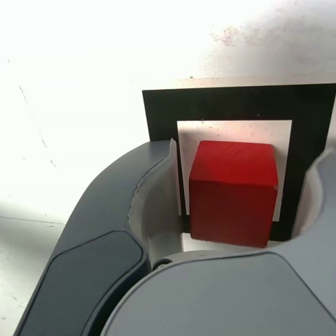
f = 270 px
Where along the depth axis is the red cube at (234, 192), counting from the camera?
0.124 m
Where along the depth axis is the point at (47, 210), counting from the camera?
0.228 m
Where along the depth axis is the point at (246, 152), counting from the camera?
0.143 m
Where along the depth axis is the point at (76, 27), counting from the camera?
0.142 m
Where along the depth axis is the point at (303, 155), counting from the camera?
0.149 m
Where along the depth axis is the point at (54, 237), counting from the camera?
0.246 m
